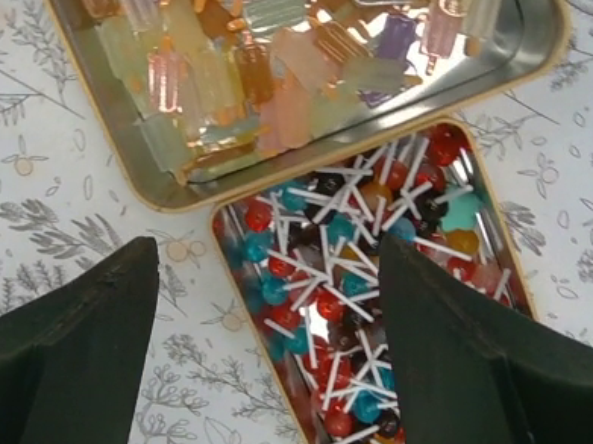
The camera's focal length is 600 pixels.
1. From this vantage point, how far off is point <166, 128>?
approx. 275 mm
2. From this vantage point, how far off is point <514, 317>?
approx. 97 mm
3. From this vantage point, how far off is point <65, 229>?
approx. 305 mm
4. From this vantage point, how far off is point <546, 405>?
approx. 61 mm
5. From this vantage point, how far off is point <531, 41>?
approx. 259 mm
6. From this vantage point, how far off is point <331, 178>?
approx. 277 mm
